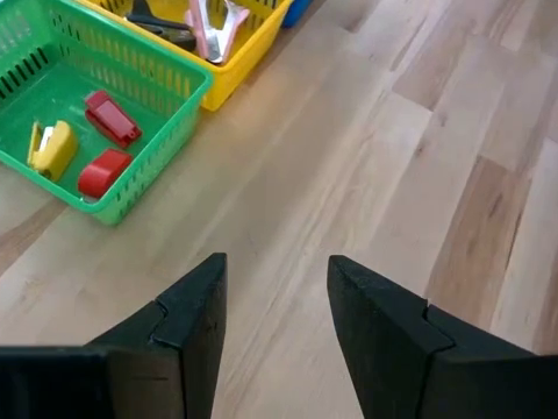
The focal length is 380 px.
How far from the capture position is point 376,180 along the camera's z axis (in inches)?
11.06

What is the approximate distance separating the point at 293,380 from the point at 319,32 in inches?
11.44

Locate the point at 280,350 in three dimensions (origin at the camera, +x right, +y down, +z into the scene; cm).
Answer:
(0.1, 8.1, 21.6)

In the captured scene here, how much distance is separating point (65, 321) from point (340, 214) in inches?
7.23

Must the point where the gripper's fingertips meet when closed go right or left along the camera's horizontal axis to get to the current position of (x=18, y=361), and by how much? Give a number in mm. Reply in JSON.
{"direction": "left", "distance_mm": 24}

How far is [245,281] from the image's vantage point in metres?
0.231

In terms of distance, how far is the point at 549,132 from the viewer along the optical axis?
331 millimetres

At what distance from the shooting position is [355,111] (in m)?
0.309

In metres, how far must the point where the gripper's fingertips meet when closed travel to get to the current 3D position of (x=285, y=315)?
0.124

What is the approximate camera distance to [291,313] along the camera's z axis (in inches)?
8.94

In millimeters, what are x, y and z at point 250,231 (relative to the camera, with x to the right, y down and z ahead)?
(-19, 14, 247)

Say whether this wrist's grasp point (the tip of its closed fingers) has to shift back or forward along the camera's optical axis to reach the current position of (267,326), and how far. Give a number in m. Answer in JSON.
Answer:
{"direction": "forward", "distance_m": 0.112}

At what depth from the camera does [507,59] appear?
14.40 inches

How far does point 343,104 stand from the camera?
310 millimetres

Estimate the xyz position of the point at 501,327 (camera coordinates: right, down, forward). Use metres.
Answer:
(0.138, 0.074, 0.246)

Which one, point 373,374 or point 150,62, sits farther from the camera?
point 150,62

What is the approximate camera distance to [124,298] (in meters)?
0.214

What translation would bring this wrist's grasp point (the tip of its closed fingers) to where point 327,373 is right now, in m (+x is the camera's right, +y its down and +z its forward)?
(0.027, 0.073, 0.105)

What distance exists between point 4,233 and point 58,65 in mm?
138

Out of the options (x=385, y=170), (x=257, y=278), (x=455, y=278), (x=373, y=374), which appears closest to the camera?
(x=373, y=374)

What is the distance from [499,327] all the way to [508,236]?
68mm

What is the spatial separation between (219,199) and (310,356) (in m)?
0.114

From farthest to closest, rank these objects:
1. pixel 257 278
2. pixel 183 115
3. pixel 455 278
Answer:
pixel 455 278, pixel 257 278, pixel 183 115

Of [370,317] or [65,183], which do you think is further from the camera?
[65,183]

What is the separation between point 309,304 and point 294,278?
18 mm

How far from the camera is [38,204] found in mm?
230

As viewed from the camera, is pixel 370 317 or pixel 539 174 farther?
pixel 539 174
